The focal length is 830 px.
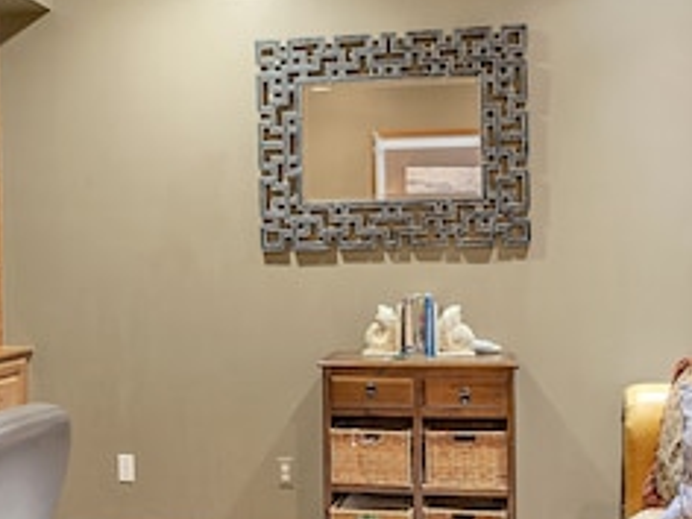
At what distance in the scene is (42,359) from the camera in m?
3.77

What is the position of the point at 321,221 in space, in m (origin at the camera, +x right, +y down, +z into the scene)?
(-0.10, -0.15, 3.47)

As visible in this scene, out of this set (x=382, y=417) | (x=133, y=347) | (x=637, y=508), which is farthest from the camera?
(x=133, y=347)

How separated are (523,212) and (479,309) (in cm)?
43

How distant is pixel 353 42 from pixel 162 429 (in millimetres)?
1854

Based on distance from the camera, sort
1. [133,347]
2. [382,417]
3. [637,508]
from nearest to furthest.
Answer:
[637,508], [382,417], [133,347]

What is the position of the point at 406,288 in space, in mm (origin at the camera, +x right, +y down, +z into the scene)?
(254, 127, 3466)

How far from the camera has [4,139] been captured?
149 inches

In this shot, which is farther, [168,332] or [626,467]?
[168,332]

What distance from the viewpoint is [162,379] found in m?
3.66

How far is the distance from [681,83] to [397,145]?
3.76 ft

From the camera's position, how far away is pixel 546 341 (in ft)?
11.1

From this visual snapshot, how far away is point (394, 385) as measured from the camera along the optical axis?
121 inches

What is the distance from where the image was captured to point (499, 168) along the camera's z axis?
133 inches

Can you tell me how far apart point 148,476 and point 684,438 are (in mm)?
2306

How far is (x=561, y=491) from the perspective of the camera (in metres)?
3.36

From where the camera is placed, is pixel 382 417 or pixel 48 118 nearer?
pixel 382 417

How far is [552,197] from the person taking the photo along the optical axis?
3.37m

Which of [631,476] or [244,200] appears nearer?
[631,476]

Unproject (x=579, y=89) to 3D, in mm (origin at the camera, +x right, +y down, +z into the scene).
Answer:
(940, -678, 3359)

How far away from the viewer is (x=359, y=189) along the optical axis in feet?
11.4

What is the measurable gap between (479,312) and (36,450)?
2299 millimetres

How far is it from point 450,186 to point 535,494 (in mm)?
1307
